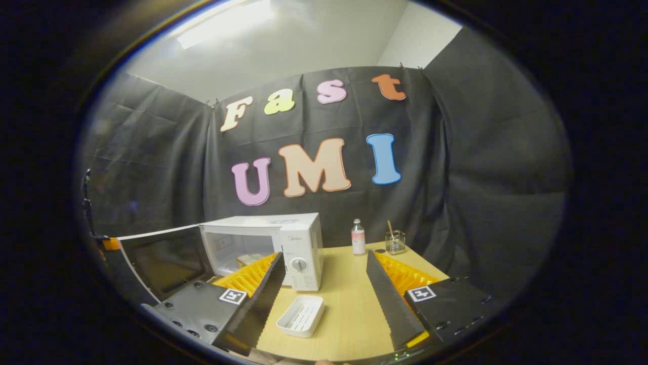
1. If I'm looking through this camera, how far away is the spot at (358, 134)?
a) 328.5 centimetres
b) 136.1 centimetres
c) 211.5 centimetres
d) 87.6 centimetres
d)
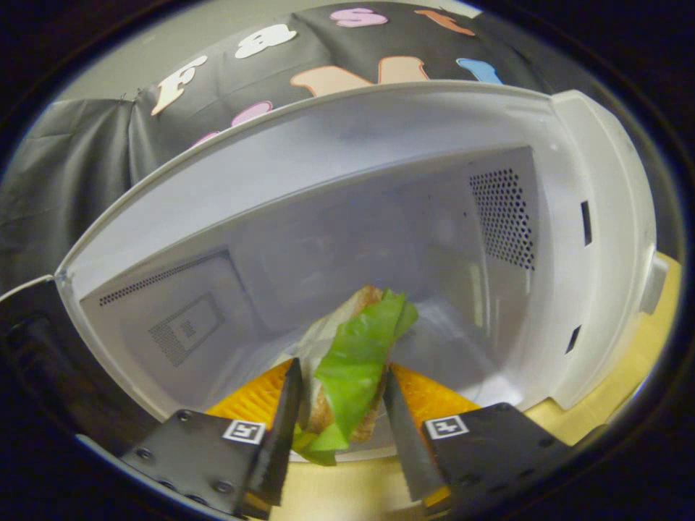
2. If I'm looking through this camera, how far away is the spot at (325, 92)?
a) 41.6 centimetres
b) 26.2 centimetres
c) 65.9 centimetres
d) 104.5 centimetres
a)
